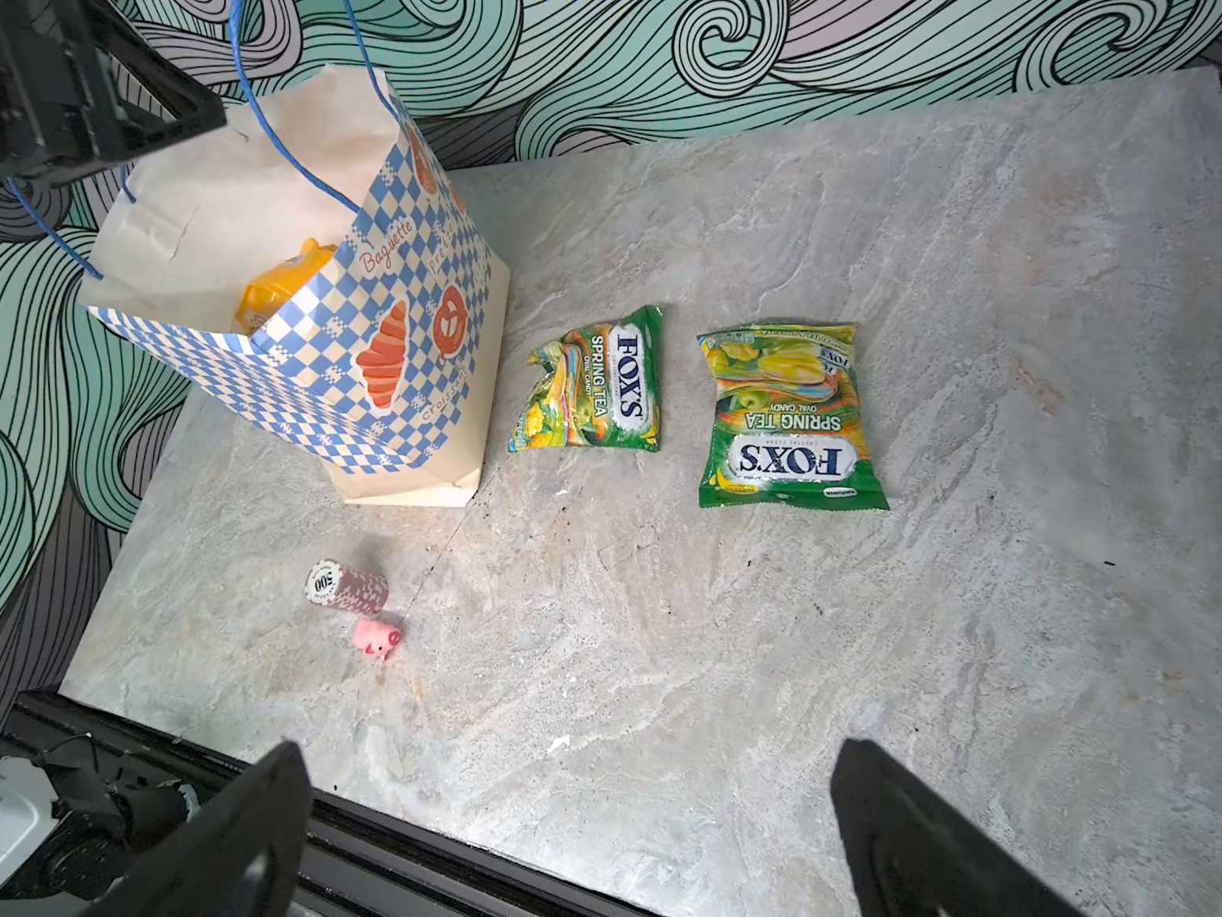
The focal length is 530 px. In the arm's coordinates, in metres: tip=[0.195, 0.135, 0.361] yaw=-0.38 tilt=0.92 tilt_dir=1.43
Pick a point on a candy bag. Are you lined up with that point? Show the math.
Candy bag: at (787, 432)
Spot straight below the gripper: (702, 727)
Gap right in the image ≈ 0.090 m
Gap up in the image ≈ 0.201 m
Image right, in the arm's axes = (cos(yaw), sin(yaw)) = (cos(-0.38), sin(-0.38)) = (0.929, -0.371)
Image up, in the arm's axes = (-sin(yaw), cos(yaw)) = (0.371, 0.929)
Move = gap right * image right + gap up * image up = 0.090 * (0.929, -0.371) + 0.201 * (0.371, 0.929) = (0.158, 0.153) m
Goal = tip + move = (0.195, 0.135) + (0.158, 0.153) = (0.353, 0.288) m
Length of the move = sqrt(0.158^2 + 0.153^2) = 0.220 m
Lined up (within 0.02 m)? 0.220 >= 0.02, so no
